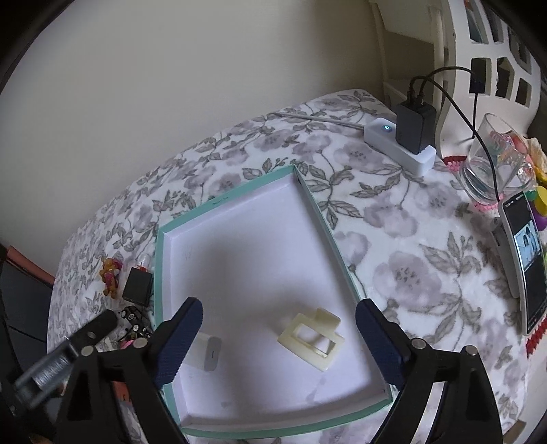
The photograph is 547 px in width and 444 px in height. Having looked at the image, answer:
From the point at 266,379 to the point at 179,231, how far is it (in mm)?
248

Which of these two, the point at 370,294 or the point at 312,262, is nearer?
the point at 370,294

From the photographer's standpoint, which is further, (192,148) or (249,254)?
(192,148)

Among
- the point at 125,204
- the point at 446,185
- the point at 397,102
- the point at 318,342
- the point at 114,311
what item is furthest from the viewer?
the point at 125,204

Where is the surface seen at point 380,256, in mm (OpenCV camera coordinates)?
(111, 17, 206)

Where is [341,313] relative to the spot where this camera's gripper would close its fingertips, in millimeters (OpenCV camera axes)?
(62, 35, 61)

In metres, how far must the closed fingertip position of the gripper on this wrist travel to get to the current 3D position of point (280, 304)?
0.090

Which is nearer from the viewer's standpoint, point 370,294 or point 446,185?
point 370,294

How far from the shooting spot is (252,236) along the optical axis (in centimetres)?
26.6

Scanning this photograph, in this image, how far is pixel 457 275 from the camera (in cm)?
16.4

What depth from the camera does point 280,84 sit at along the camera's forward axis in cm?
38.5

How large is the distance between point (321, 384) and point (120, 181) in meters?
0.697

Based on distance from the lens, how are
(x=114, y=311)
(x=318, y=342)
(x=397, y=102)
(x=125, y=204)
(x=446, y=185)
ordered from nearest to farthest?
(x=318, y=342) → (x=446, y=185) → (x=114, y=311) → (x=397, y=102) → (x=125, y=204)

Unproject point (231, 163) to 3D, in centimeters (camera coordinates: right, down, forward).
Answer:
(-8.4, -14.2, 36.2)

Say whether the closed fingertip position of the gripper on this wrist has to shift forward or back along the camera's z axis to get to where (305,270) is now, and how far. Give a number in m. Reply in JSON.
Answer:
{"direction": "forward", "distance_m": 0.094}

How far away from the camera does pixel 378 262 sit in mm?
204

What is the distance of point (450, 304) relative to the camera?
155 mm

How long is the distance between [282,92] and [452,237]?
1.472 ft

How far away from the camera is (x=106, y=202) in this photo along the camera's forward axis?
536mm

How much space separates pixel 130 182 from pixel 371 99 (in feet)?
2.245

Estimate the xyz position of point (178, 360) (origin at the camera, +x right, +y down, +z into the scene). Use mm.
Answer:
(-43, 52, 73)

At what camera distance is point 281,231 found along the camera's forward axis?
0.842 ft

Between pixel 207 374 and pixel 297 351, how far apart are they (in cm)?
12.1

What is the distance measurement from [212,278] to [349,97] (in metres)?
0.457

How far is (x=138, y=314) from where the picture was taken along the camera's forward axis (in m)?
0.242

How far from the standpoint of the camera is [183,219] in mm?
295

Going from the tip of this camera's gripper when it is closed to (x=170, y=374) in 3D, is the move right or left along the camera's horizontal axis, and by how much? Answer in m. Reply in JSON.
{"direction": "left", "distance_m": 0.044}
